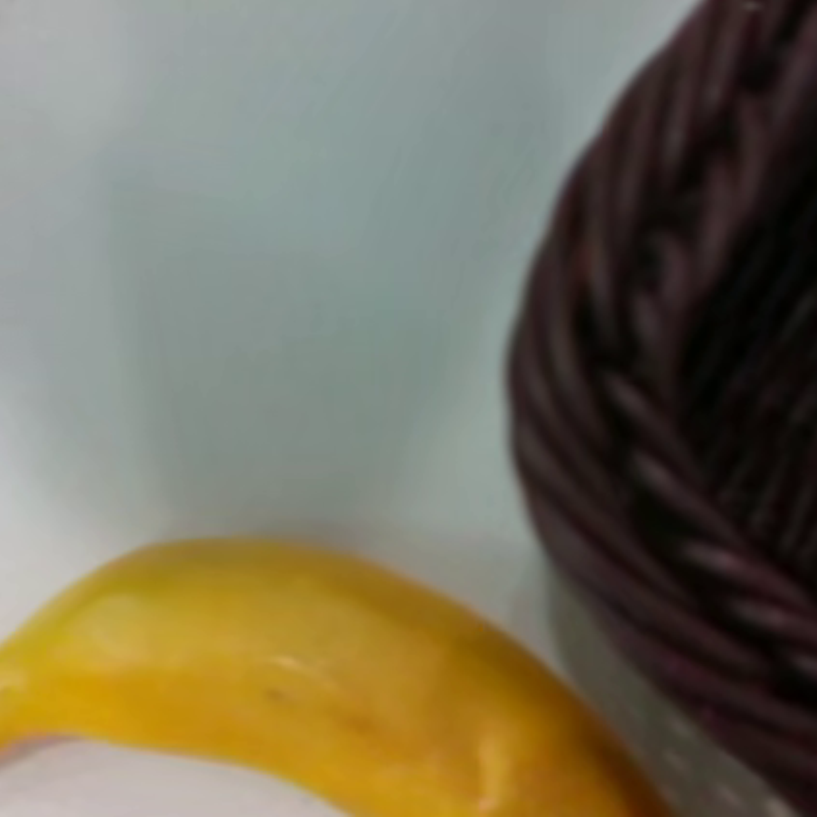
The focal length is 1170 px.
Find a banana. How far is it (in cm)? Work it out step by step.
Pixel: (298, 682)
Endpoints: (273, 774), (288, 544)
Size in the image = sqrt((288 - 273)^2 + (774 - 544)^2) = 230 px
Actual size: about 3.7 cm
Depth = focal length * actual size / size in the image = 1170 * 3.7 / 230 = 18.8 cm
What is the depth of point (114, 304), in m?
0.235
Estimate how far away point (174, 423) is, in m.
0.231
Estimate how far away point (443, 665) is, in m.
0.190
